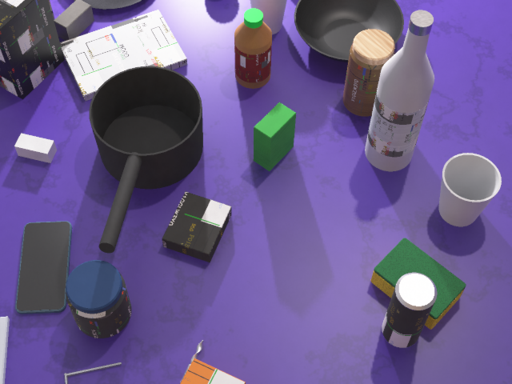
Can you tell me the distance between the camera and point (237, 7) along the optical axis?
1507 millimetres

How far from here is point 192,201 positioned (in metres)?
1.258

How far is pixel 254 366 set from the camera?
1.148 metres

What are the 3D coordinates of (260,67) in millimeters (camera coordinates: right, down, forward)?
(7, -203, 1366)

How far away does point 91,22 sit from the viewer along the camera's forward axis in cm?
148.0

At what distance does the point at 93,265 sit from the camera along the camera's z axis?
3.682 ft

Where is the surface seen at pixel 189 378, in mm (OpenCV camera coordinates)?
(-85, 237, 1066)

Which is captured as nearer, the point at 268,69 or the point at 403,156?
the point at 403,156

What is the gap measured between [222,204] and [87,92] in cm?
31.8

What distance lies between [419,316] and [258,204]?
12.94 inches

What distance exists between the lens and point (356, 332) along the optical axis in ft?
3.859

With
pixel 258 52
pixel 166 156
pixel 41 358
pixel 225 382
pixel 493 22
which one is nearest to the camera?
pixel 225 382

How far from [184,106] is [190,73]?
0.093 m

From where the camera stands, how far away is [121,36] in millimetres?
1447

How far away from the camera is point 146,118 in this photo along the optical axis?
4.487ft

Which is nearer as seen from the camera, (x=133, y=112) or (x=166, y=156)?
(x=166, y=156)

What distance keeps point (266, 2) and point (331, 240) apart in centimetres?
42.2
